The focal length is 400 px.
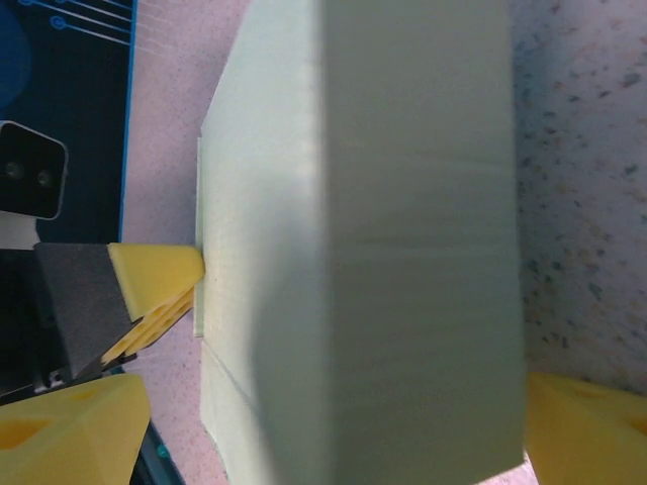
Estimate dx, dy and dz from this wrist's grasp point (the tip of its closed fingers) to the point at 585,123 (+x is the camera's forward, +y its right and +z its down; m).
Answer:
(0.000, 0.061, -0.064)

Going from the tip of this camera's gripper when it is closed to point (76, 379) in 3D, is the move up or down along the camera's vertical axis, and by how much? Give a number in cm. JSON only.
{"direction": "down", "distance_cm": 2.2}

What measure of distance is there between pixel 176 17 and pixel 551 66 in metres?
0.40

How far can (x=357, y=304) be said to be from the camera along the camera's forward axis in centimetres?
6.0

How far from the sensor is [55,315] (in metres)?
0.17

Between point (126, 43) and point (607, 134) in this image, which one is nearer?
point (607, 134)

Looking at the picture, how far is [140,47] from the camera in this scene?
0.54 metres

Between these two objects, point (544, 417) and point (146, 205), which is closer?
point (544, 417)

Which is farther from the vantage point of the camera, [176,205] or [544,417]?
[176,205]

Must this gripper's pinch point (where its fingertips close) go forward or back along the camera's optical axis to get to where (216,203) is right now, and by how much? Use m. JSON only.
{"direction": "forward", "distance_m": 0.059}

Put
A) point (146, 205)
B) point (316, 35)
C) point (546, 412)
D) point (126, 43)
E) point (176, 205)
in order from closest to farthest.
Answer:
point (316, 35) → point (546, 412) → point (176, 205) → point (146, 205) → point (126, 43)

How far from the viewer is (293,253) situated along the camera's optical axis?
0.07m

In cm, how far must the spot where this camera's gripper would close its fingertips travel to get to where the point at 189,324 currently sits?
24.6

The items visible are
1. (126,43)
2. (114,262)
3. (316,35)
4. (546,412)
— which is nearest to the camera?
(316,35)

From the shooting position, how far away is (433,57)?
0.07 meters

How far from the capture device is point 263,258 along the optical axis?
8.6 centimetres

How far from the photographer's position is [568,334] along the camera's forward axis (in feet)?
0.31

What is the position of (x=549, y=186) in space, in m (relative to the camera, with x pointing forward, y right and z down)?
(0.100, 0.057, -0.015)

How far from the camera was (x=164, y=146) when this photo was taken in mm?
402

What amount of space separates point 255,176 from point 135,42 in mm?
598

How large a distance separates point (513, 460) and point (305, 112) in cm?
7.0

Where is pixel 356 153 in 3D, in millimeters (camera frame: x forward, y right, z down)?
(61, 5, -14)

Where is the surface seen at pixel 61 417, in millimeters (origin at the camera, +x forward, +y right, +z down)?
(70, -47, 30)

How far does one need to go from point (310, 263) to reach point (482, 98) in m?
0.04

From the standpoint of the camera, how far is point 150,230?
0.44m
